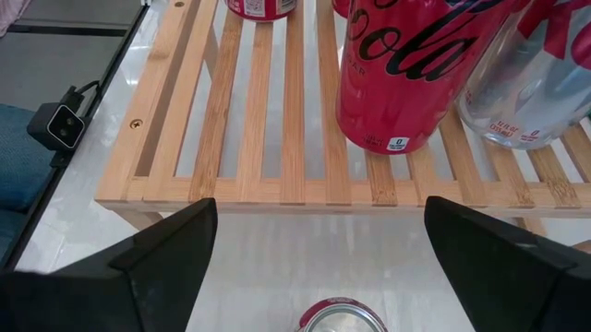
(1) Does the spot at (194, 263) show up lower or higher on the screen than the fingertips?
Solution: Lower.
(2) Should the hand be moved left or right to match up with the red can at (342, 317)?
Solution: Right.
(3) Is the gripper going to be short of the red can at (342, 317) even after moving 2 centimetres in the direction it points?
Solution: Yes
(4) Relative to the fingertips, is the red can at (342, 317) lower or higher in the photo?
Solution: Lower.
